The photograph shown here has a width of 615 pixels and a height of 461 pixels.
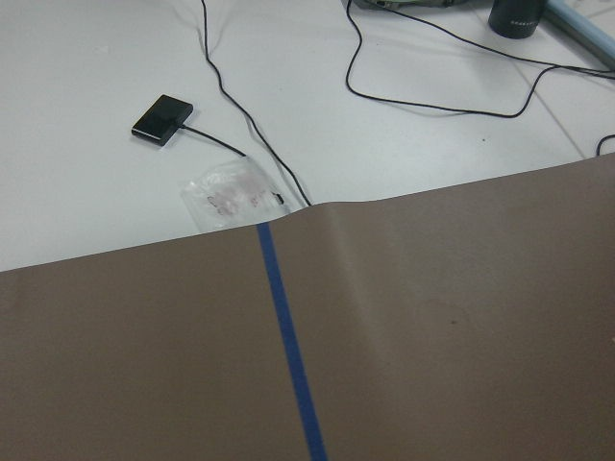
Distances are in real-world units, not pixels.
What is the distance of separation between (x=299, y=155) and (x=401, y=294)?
26.8 cm

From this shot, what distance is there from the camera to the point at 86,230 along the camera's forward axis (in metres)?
0.490

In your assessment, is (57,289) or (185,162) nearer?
(57,289)

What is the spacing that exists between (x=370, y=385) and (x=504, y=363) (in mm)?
97

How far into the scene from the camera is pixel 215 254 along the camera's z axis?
356 mm

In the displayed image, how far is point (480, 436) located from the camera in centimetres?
28.9

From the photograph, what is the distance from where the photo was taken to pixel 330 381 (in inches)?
12.05

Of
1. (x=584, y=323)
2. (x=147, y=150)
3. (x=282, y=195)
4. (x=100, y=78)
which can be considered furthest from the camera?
(x=100, y=78)

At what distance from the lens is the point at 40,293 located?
0.339 meters

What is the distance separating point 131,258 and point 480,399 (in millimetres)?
279

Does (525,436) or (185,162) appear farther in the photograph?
(185,162)

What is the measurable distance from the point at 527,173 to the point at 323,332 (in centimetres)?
23.7

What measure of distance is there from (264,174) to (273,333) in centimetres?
25.3

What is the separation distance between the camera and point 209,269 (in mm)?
350

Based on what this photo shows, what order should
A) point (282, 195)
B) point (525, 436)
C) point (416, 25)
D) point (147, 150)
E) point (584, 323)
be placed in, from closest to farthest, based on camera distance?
point (525, 436), point (584, 323), point (282, 195), point (147, 150), point (416, 25)

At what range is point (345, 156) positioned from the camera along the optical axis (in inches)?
21.67

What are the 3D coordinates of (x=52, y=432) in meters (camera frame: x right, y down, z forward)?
(-0.166, 0.130, 0.289)

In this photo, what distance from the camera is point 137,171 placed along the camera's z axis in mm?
535

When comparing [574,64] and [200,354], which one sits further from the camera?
[574,64]

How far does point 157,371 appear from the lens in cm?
30.9

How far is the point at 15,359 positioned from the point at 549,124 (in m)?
0.625

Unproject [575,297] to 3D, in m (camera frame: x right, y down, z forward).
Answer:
(0.204, 0.050, 0.339)

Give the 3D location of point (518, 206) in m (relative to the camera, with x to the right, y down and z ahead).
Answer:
(0.181, -0.023, 0.382)
